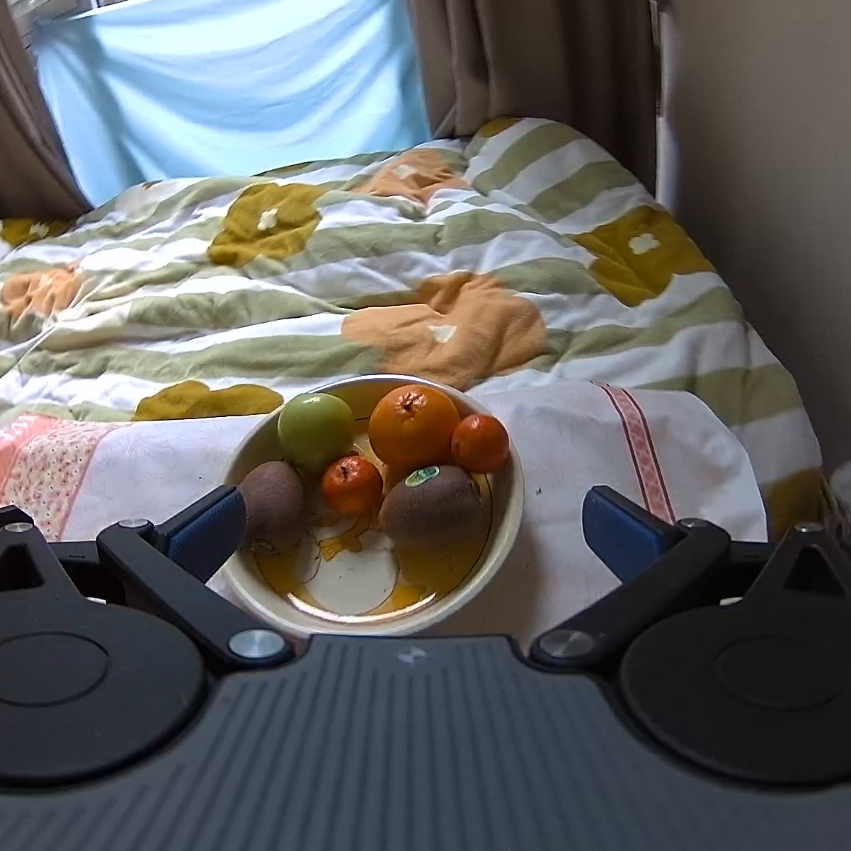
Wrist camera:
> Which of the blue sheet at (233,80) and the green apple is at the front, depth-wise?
Should be the green apple.
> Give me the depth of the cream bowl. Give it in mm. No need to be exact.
The camera is 291 millimetres from the cream bowl.
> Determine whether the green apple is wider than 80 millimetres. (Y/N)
N.
